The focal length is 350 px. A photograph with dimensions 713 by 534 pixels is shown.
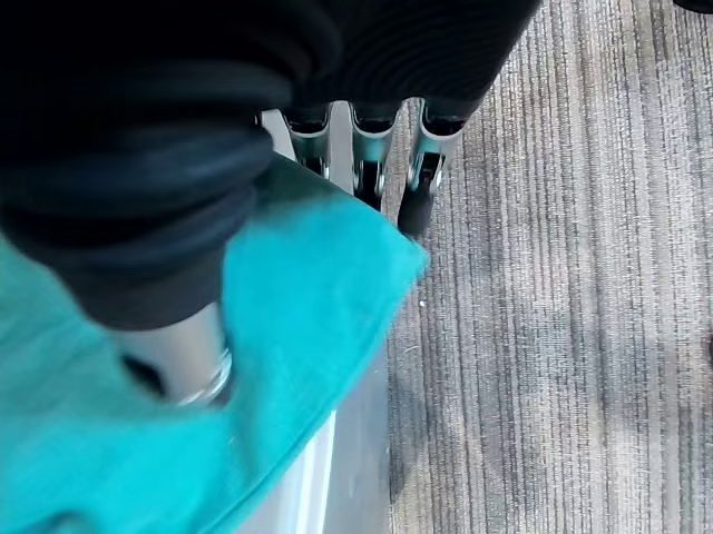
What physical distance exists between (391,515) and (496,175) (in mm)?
361

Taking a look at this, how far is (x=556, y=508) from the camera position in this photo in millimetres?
324

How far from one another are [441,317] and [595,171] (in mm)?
180

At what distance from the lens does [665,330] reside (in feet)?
0.96

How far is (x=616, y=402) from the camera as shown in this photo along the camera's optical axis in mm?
305

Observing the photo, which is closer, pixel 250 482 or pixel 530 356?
pixel 250 482

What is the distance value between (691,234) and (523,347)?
6.22 inches

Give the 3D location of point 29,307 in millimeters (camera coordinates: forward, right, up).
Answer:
(102, -90, -7)

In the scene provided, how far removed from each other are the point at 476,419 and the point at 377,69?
34.6cm

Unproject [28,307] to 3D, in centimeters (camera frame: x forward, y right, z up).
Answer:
(10.2, -9.1, -0.7)

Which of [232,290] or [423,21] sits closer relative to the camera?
[423,21]

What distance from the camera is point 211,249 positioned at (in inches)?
2.36

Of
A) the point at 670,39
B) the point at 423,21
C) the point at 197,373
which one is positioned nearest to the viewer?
the point at 423,21

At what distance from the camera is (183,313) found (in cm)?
6.8

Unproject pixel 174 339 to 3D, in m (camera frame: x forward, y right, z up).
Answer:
(0.071, -0.033, -0.011)

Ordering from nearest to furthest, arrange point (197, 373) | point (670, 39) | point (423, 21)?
point (423, 21)
point (197, 373)
point (670, 39)

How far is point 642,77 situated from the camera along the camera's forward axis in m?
0.29

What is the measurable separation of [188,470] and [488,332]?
29.6cm

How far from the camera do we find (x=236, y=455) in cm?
10.3

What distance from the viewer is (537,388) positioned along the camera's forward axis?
0.32 meters

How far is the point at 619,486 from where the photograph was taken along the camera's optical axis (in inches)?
12.11

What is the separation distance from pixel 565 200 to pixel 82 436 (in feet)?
1.18
